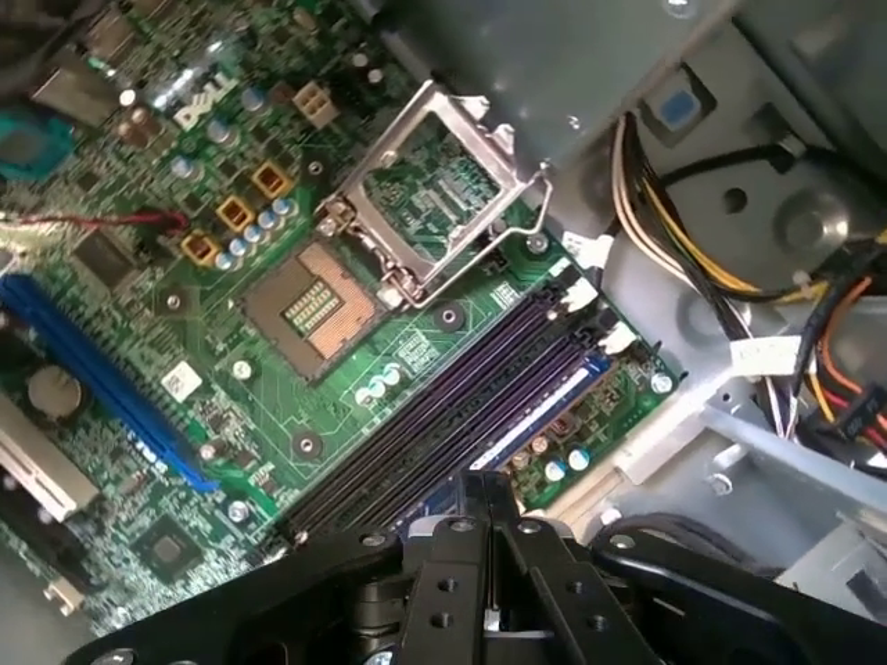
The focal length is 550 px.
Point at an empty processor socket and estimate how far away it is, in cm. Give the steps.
Position in the image: (313, 298)
Opposite edges: (276, 269), (348, 350)
Span in pixels = √((348 − 276)² + (350 − 269)²) = 108 px
Actual span ≈ 4.0 cm
Distance = focal length × actual span ÷ span in pixels = 550 × 4.0 ÷ 108 = 20.4 cm
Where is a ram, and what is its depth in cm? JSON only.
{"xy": [541, 410], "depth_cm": 18.7}
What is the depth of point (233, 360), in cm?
21.1
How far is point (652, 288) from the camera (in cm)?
21.7
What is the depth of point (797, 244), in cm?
21.6
